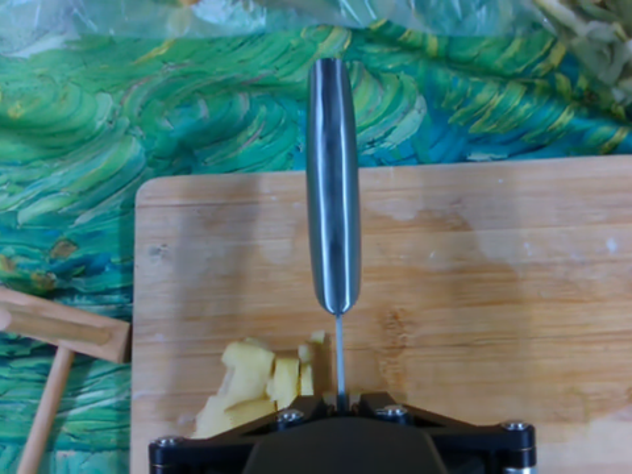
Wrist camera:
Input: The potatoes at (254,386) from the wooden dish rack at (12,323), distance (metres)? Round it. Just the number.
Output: 0.11
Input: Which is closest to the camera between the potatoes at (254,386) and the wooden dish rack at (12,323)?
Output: wooden dish rack
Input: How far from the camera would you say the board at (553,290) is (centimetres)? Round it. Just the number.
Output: 29
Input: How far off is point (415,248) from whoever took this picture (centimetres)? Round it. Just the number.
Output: 30
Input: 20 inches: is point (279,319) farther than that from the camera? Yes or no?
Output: no
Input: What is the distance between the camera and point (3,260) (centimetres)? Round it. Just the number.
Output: 34
